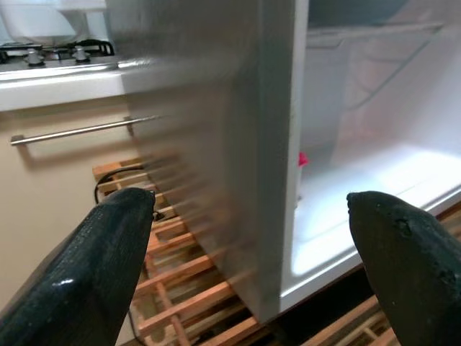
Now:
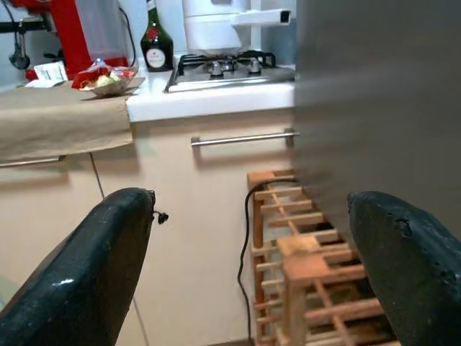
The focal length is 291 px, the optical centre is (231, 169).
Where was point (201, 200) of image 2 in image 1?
[42, 203]
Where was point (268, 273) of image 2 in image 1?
hidden
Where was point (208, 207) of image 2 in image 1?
[53, 209]
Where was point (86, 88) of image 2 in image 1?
out of view
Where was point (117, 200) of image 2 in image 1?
on the gripper
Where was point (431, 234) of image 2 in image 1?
on the gripper
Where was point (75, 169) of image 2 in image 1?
out of view
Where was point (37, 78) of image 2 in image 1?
out of view
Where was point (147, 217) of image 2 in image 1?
on the gripper
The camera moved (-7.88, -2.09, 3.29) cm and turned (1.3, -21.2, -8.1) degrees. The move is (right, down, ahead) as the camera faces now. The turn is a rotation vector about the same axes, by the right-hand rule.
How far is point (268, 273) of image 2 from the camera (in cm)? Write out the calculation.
Match in image 1: hidden, so can't triangulate
Depth ~ 65.5 cm
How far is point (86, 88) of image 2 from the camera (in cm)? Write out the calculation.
Match in image 1: out of view, so can't triangulate
Depth ~ 49.8 cm
